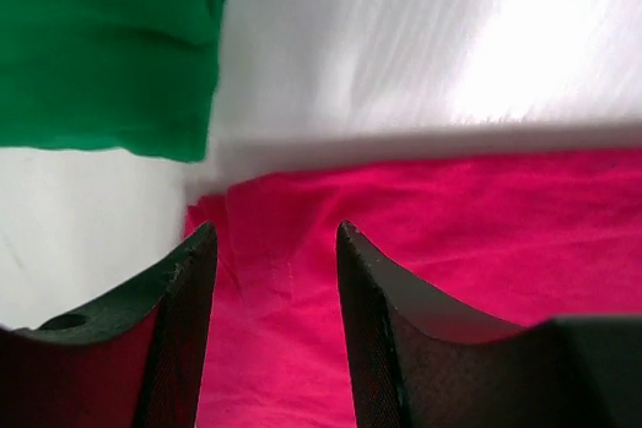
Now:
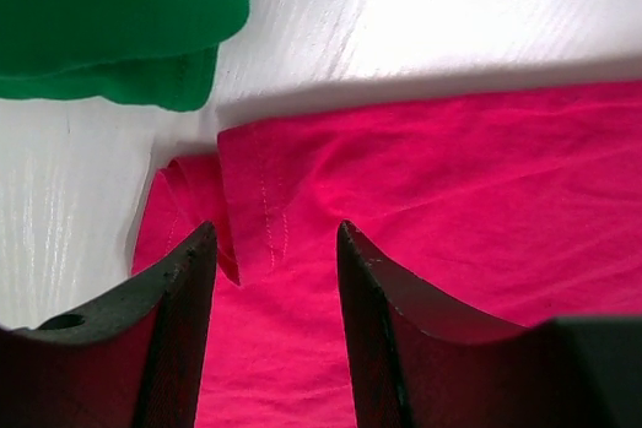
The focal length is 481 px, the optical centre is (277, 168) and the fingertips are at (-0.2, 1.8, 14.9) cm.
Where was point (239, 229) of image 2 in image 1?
[248, 278]
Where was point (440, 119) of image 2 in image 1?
[448, 179]
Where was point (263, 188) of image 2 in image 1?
[269, 238]
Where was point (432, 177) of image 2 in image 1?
[445, 236]
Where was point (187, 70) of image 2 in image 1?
[179, 132]
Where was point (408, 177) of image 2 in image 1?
[418, 234]
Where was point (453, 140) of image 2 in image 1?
[465, 201]
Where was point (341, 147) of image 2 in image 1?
[345, 201]
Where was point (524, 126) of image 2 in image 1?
[550, 192]
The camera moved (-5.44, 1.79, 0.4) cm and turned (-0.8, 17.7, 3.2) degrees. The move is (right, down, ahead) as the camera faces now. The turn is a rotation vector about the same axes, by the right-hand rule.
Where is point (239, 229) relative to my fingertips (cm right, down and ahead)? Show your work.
In image 1: (248, 278)
Lens distortion: small
Without the rotation = (248, 278) rotated by (0.8, -17.7, -3.2) degrees = (98, 284)
Disparity in x = 98 - 239 = -141 px
Pixels from centre = 98 - 277 = -179 px
Depth = (focal length * move right - pixels from centre * move ahead) / disparity = (481 * (-5.44) - (-179) * 0.4) / (-141) = (-2616.64 - (-71.6)) / (-141) = -2545.04 / (-141) = 18.0 cm
Right of the camera = (x - centre x) * depth / focal length = (239 - 277) * 18.0 / 481 = -1.4 cm
Down from the camera = (y - centre y) * depth / focal length = (229 - 168) * 18.0 / 481 = 2.3 cm
Offset = (right, down, depth) - fingertips = (-1.4, 2.3, 18.0) - (-0.2, 1.8, 14.9) = (-1.2, 0.5, 3.1) cm
Would the fingertips close on that exact spot? no
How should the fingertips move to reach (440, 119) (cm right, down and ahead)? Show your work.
In image 1: (448, 179)
Lens distortion: small
Without the rotation = (448, 179) rotated by (0.8, -17.7, -3.2) degrees = (293, 167)
Disparity in x = 293 - 440 = -147 px
Pixels from centre = 293 - 277 = 16 px
Depth = (focal length * move right - pixels from centre * move ahead) / disparity = (481 * (-5.44) - 16 * 0.4) / (-147) = (-2616.64 - 6.4) / (-147) = -2623.04 / (-147) = 17.8 cm
Right of the camera = (x - centre x) * depth / focal length = (440 - 277) * 17.8 / 481 = 6.0 cm
Down from the camera = (y - centre y) * depth / focal length = (119 - 168) * 17.8 / 481 = -1.8 cm
Offset = (right, down, depth) - fingertips = (6.0, -1.8, 17.8) - (-0.2, 1.8, 14.9) = (6.2, -3.6, 2.9) cm
Would the fingertips close on that exact spot? no
